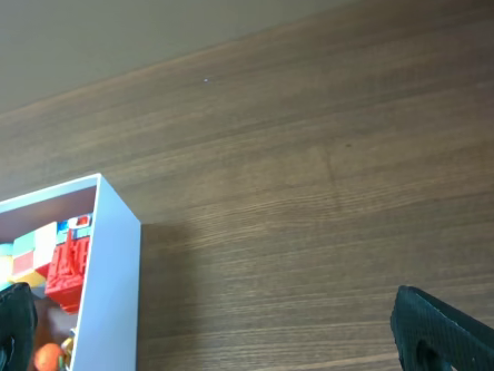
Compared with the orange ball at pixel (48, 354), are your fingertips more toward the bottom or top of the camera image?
top
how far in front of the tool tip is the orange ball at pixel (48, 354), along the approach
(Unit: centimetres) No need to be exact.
13 cm
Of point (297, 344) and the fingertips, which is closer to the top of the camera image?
the fingertips
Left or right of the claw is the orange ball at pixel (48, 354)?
left
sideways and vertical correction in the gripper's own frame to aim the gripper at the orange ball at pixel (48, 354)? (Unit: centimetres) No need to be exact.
14 cm to the left, 19 cm down
